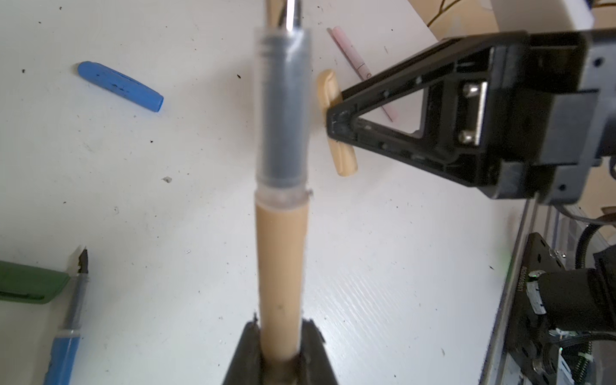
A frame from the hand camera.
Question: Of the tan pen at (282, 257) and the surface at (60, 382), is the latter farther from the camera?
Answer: yes

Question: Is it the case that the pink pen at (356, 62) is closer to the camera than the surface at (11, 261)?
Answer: no

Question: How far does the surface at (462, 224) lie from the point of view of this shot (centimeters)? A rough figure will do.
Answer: 39 cm

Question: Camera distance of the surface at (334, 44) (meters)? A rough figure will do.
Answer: 0.37 m

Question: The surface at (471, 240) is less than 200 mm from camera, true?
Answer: no

